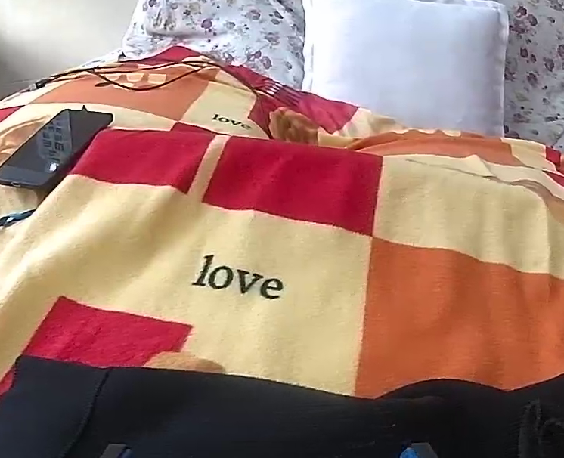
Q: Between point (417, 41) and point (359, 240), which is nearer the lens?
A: point (359, 240)
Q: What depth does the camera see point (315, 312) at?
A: 263 mm
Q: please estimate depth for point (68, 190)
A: 314 mm
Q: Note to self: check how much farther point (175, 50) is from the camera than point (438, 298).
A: 650 mm
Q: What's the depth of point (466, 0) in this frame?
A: 812 mm
